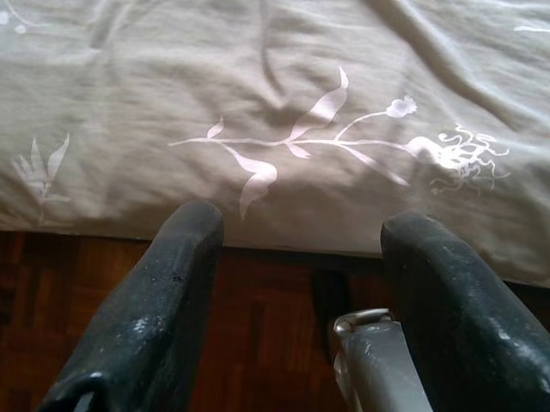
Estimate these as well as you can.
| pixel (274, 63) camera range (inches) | 10 |
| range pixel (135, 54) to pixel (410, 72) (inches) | 9 |
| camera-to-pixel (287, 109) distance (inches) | 10 |
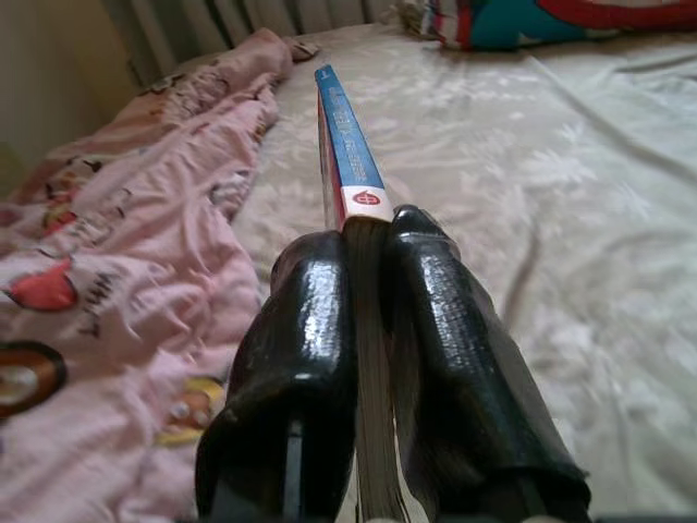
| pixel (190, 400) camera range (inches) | 15 |
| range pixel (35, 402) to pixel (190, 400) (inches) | 6 |
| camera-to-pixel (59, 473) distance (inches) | 13 |
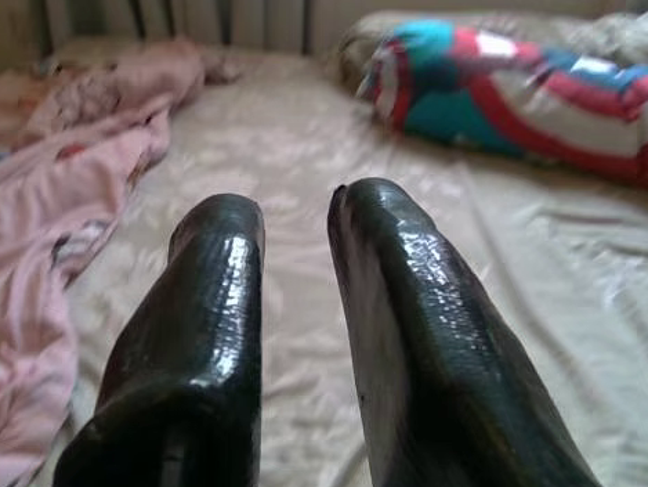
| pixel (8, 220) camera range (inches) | 26 |
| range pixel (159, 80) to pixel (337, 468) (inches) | 31 |
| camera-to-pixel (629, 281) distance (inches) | 30 |
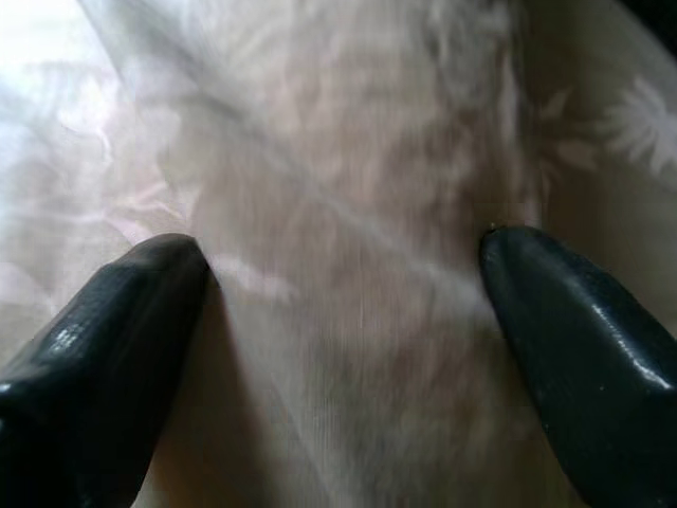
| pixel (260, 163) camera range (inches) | 4 |
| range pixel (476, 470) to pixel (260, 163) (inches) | 3 |
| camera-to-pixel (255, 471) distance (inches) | 3 |
